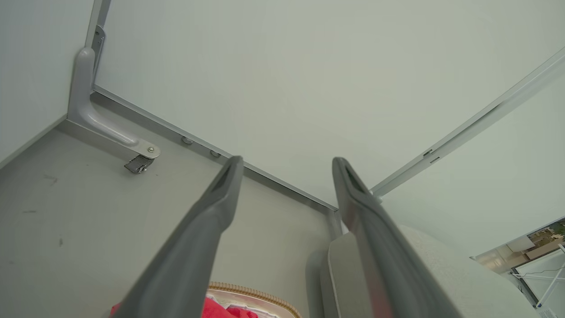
In this photo, of the surface at [464, 61] and the surface at [455, 229], the more distant one is the surface at [455, 229].
The direct distance between the surface at [455, 229] and the seat near [349, 276] works out to 83.4 centimeters.
Between the seat near [349, 276] and the surface at [137, 241], the lens is nearest to the surface at [137, 241].
The distance from the surface at [452, 90] to the surface at [42, 154] is 103.8 centimeters.
Measured from the camera, the surface at [42, 154] is 45.4 centimeters away.
The camera depth at the surface at [452, 90] is 59.9 centimeters.
The direct distance between the surface at [292, 203] and the surface at [464, 61] works out to 70.8 centimeters.
